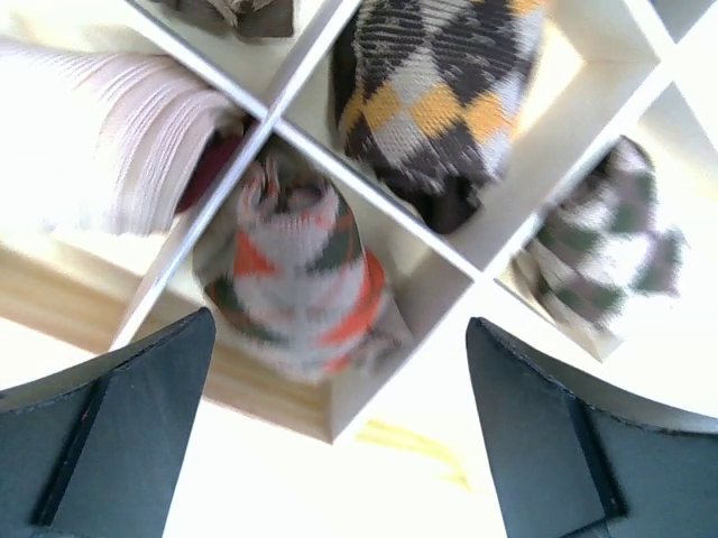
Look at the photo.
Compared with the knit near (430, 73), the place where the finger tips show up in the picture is lower.
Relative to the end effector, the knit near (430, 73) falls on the right.
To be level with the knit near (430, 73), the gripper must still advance 5.3 centimetres.
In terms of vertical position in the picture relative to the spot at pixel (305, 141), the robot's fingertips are further down.
